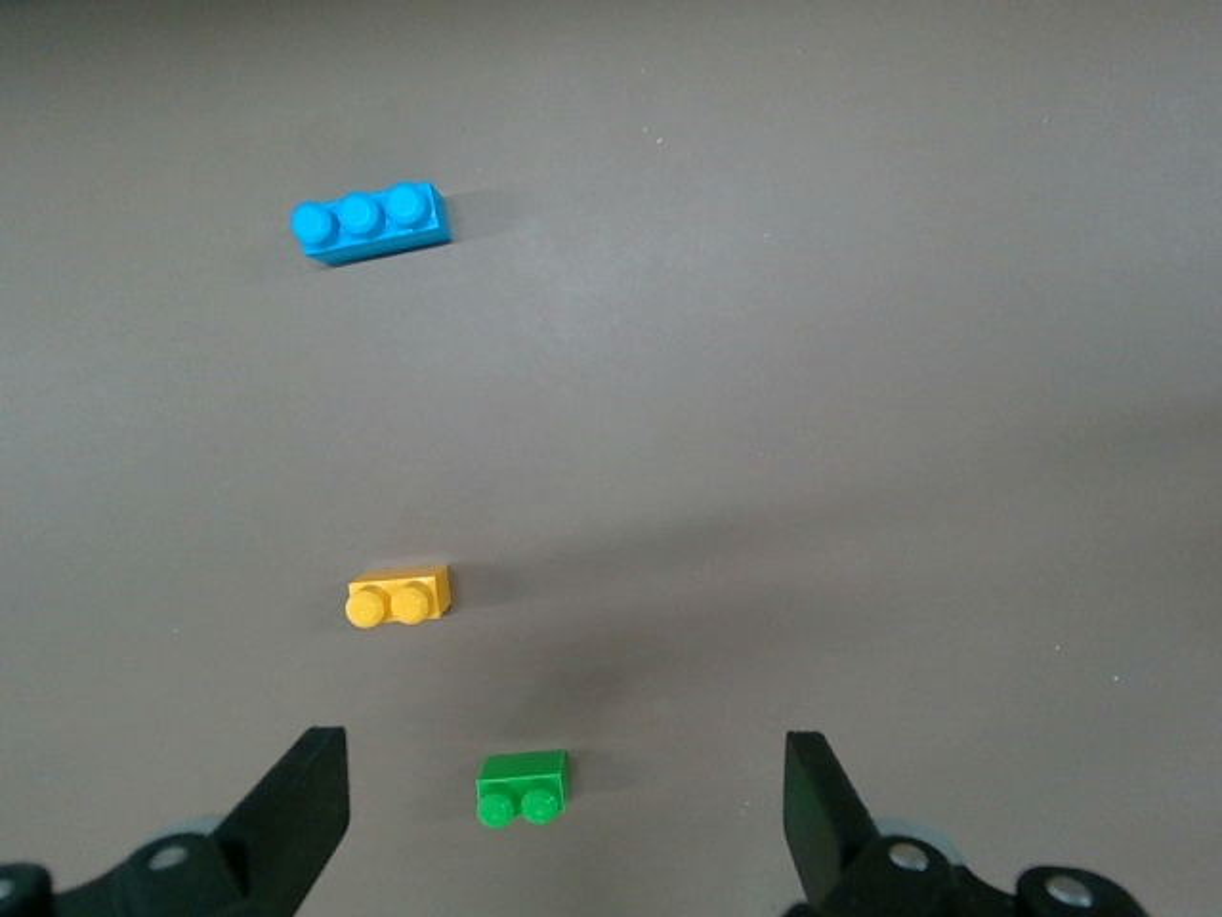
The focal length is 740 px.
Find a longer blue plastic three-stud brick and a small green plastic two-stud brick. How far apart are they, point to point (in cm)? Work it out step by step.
Longer blue plastic three-stud brick: at (371, 222), depth ≈ 48.3 cm
Small green plastic two-stud brick: at (522, 789), depth ≈ 52.9 cm
Difference across the image ≈ 40.3 cm
Depth difference = 52.9 − 48.3 = 4.6 cm
Straight-line distance = √(difference across the image² + depth difference²) = √(40.3² + 4.6²) = 40.6 cm
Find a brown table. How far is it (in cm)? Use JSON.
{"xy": [860, 383], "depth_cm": 54.2}
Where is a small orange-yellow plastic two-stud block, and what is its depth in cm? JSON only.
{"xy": [400, 600], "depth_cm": 50.8}
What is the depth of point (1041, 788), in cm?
57.6
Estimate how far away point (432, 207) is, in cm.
49.1
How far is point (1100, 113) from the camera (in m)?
0.52
